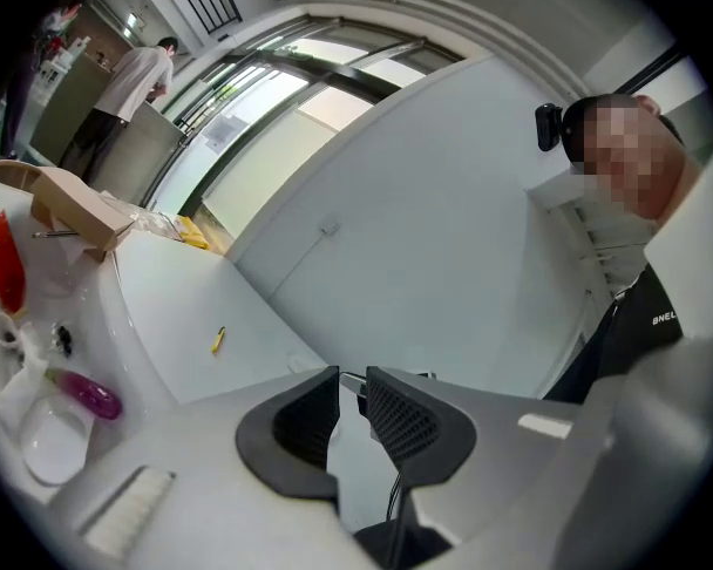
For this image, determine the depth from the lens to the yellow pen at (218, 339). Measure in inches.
14.7 inches
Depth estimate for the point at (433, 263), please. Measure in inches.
34.2 inches
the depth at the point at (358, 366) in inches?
34.1 inches
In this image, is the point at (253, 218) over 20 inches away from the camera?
Yes
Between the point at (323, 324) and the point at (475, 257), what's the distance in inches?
35.3 inches
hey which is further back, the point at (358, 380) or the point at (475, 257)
The point at (475, 257)
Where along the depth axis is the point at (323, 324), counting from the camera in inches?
34.1 inches
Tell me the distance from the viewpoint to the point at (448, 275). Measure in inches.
34.2 inches
